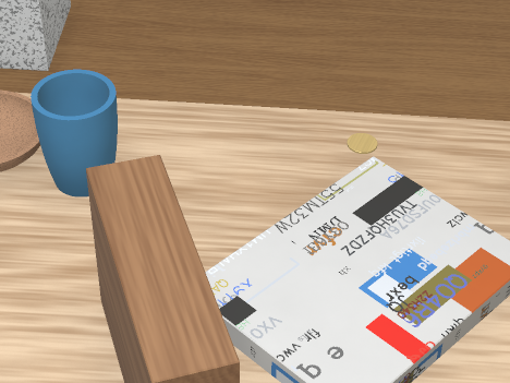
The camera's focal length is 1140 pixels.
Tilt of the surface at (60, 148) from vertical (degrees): 4
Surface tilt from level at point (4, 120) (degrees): 32
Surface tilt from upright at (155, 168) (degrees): 90
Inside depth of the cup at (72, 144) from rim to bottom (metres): 0.077
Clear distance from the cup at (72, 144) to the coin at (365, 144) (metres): 0.182
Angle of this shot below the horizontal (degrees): 42
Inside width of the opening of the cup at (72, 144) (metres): 0.050
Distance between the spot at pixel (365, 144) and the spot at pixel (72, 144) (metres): 0.234
